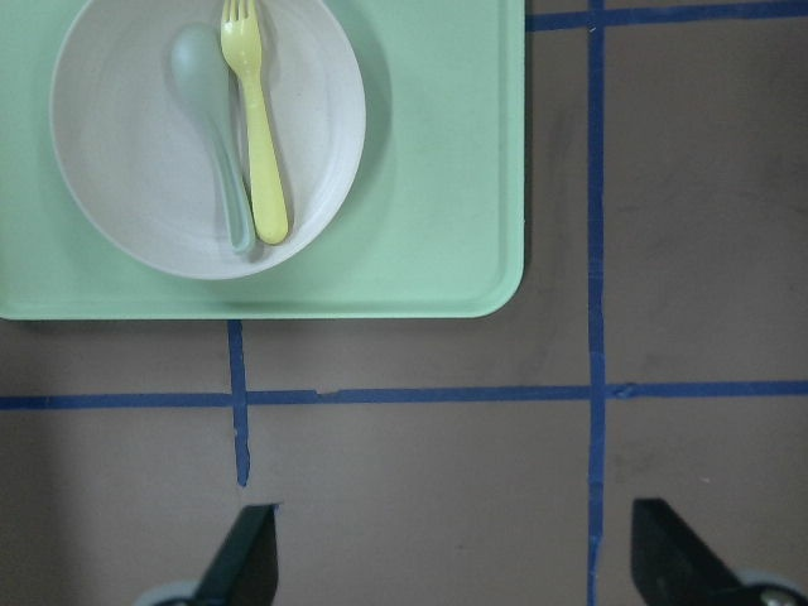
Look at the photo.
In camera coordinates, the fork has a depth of 363 mm.
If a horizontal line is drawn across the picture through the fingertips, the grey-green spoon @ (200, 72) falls above it.
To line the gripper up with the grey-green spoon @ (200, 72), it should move 144 mm left and 181 mm up.
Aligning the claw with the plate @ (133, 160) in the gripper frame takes 195 mm left and 129 mm up.
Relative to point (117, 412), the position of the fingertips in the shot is lower.
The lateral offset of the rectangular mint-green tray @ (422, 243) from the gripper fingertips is 4 mm left.
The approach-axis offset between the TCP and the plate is 238 mm.
